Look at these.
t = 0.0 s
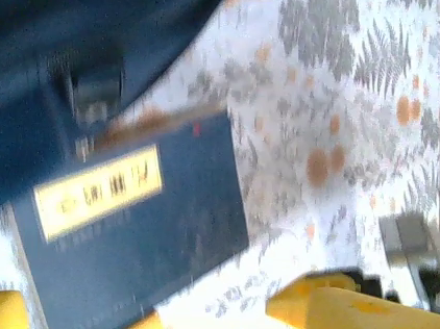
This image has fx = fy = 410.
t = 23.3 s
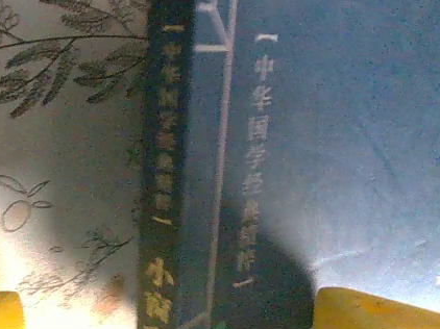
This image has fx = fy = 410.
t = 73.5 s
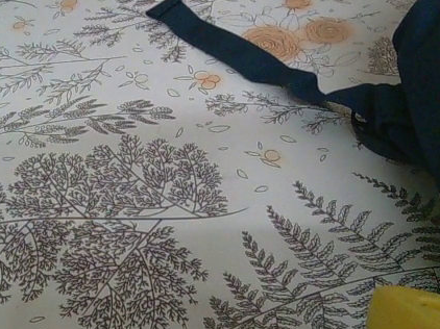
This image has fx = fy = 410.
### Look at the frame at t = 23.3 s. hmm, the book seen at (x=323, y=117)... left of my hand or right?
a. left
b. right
b

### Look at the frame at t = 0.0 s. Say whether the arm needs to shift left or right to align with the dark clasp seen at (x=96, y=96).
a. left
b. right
a

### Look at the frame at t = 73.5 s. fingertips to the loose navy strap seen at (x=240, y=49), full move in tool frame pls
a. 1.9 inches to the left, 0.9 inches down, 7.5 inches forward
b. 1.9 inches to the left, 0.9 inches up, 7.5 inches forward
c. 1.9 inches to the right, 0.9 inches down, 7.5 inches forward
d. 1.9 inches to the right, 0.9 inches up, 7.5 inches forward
d

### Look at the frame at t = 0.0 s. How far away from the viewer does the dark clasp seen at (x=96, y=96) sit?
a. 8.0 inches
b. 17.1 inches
a

